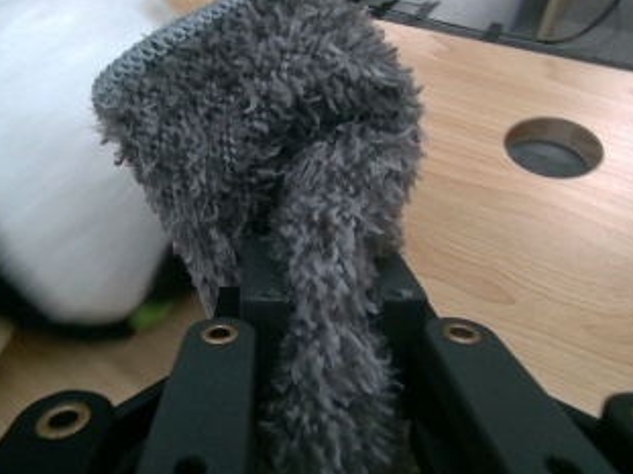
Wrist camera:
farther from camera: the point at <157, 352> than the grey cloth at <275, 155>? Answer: yes
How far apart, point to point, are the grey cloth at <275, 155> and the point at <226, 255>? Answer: 2.3cm
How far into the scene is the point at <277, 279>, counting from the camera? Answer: 8.2cm
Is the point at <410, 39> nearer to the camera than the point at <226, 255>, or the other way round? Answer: the point at <226, 255>
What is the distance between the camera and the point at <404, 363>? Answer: 8.0cm
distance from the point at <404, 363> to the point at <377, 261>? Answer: 1.9cm
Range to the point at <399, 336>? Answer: 7.9cm
